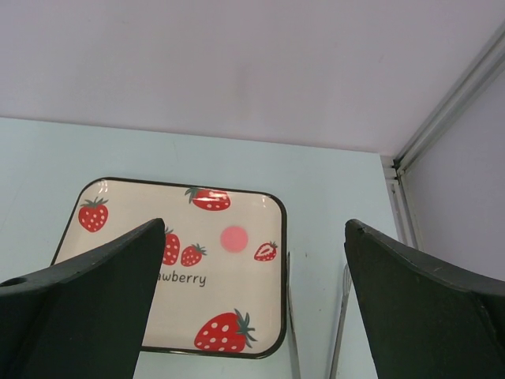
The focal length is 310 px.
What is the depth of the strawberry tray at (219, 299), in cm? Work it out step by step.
Physical size ≈ 26.6 cm
Edge pixels: (163, 351), (180, 184)
Size in pixels = √((180 - 163)² + (351 - 184)²) = 168 px
Depth = focal length × physical size / size in pixels = 310 × 26.6 / 168 = 49.1 cm
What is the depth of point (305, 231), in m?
0.540
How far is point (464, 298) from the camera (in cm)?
6.4
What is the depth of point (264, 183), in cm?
58.4
